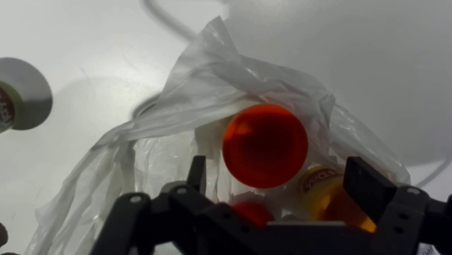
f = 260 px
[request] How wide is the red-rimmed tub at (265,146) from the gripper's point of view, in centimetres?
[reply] 5.1cm
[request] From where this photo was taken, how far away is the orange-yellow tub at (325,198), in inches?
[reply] 6.8in
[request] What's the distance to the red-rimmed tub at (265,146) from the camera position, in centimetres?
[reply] 15.9cm
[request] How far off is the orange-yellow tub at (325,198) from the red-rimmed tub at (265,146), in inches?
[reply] 2.3in
